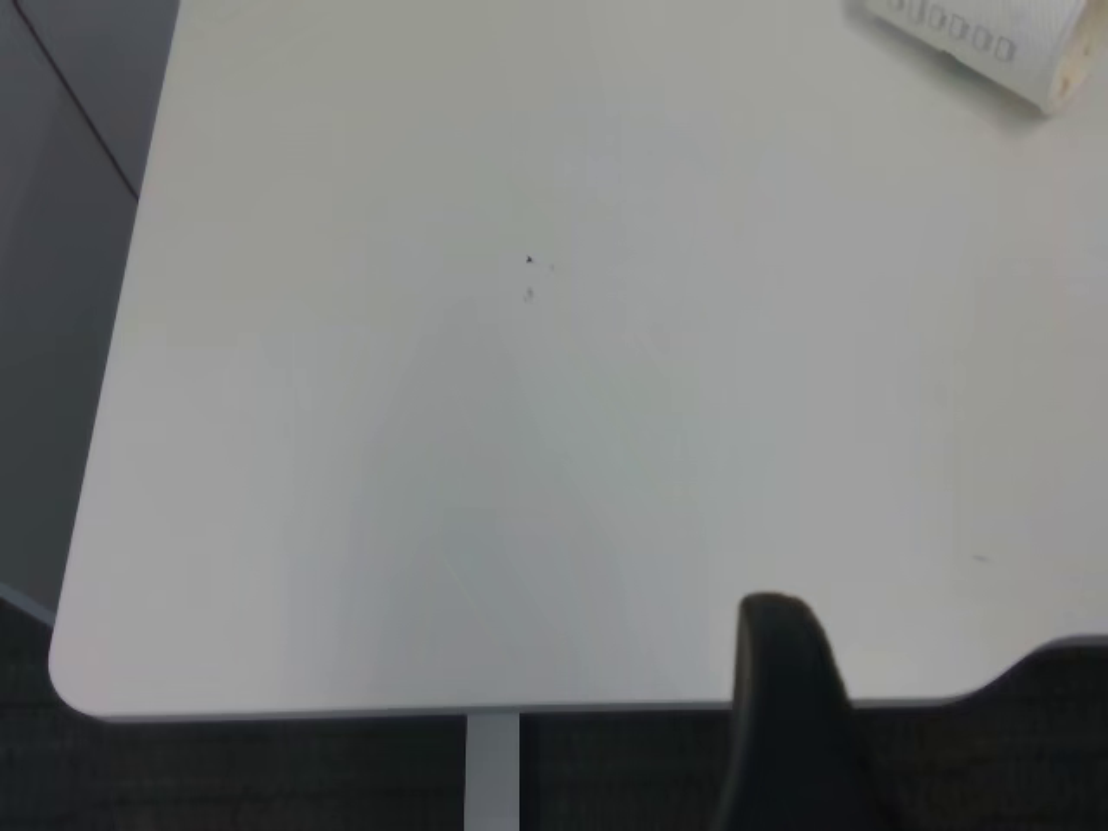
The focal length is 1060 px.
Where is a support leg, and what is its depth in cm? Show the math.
Location: (489, 769)
Edge pixels: (466, 772), (518, 772)
Size in pixels = 518 - 466 = 52 px
Real size ≈ 6.1 cm
Distance from the camera = focal length * real size / size in pixels = 1060 * 6.1 / 52 = 124.3 cm
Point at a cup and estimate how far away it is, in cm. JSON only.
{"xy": [970, 42], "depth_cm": 57.5}
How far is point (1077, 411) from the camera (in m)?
0.510
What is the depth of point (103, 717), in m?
0.482
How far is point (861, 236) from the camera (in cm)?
56.2
